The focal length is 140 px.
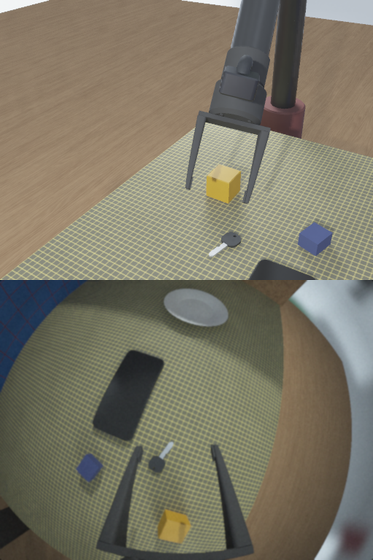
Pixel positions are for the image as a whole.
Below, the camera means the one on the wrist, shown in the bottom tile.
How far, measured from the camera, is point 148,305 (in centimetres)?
25.3

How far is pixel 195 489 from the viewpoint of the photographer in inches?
8.50

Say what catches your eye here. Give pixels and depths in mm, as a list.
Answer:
- block (89,467): 169 mm
- key (159,459): 209 mm
- cube (173,527): 164 mm
- plate (196,307): 273 mm
- phone (127,394): 209 mm

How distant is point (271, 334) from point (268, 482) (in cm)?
139.6

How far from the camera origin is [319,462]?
4.810 ft

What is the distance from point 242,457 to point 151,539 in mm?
222

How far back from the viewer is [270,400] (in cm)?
27.5

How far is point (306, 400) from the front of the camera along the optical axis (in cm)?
154.2

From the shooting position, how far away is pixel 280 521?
1.189 meters

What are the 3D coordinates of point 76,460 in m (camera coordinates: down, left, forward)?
(0.066, 0.181, 0.182)

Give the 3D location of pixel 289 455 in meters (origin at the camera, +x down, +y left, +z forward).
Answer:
(0.414, -1.182, 1.326)

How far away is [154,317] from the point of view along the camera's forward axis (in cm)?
25.0

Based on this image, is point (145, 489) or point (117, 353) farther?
point (117, 353)

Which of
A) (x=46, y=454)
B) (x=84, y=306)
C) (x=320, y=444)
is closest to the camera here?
(x=46, y=454)

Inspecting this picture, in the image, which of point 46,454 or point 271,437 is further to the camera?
point 271,437

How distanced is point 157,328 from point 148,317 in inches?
1.68

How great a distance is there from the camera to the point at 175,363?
0.792 ft

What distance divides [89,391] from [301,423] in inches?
81.03
